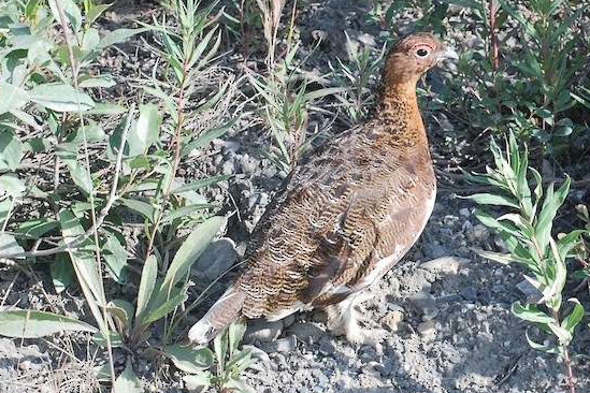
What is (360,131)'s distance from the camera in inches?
188

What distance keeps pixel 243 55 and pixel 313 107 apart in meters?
0.40

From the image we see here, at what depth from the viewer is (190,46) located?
4.46 metres

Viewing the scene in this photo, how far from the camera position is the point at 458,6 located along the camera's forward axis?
17.6 ft

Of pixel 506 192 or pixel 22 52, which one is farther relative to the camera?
pixel 506 192

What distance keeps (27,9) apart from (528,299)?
2.02 metres

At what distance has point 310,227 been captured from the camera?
451cm

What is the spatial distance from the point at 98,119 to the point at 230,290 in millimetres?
1095

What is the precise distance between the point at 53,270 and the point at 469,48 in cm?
198

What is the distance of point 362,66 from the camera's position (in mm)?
5069

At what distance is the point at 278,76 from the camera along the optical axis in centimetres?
488

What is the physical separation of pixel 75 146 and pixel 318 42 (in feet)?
4.76

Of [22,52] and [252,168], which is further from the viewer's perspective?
[252,168]

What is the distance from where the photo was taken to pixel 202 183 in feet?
15.1

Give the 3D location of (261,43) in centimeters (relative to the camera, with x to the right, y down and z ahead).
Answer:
(-14, -66, 547)

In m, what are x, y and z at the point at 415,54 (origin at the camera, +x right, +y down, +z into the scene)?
(0.46, -0.55, 4.78)

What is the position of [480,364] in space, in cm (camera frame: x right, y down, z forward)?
(65, 59, 434)

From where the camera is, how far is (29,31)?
13.0 feet

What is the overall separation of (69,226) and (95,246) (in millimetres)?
128

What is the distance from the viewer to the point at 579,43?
203 inches
